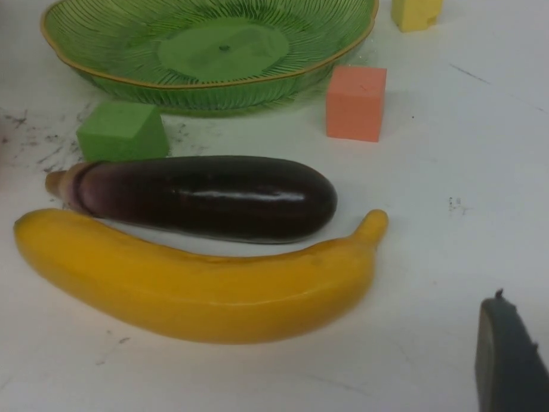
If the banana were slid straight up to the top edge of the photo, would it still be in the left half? yes
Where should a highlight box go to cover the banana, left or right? left
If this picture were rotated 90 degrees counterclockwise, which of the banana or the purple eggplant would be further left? the purple eggplant
